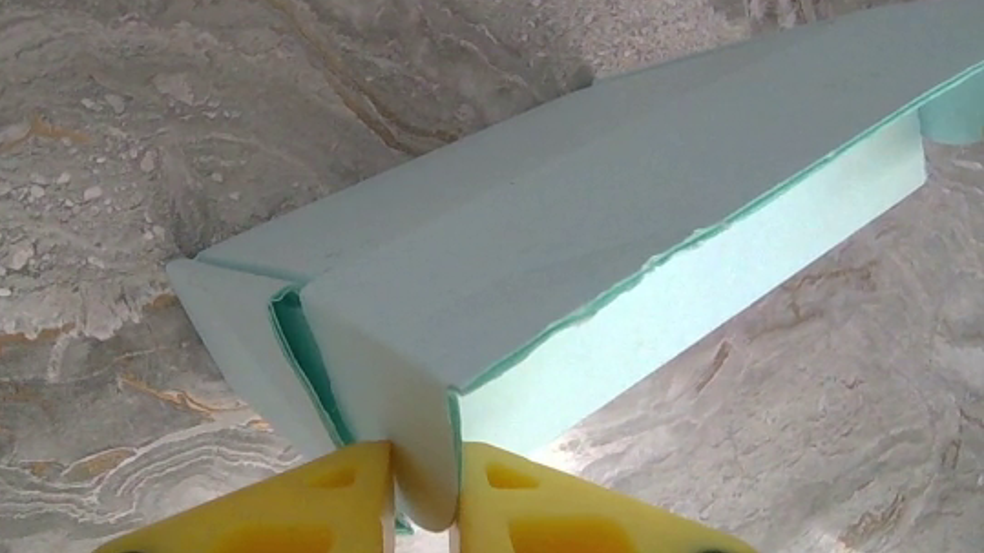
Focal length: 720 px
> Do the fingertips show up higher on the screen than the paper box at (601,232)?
no
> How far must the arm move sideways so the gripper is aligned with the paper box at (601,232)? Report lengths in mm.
right 27
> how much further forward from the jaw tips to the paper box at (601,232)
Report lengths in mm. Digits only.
25
